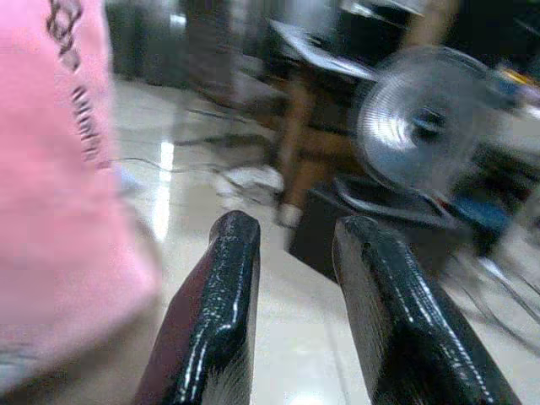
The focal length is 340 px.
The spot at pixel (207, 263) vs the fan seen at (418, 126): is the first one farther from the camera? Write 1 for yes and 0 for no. 0
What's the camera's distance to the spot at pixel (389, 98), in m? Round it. 1.03 meters
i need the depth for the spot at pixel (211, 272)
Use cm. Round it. 7 centimeters
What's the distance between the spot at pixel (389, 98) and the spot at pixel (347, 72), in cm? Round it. 18 centimeters
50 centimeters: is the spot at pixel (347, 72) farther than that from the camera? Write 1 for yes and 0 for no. 1
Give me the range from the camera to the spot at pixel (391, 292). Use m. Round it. 0.06 meters
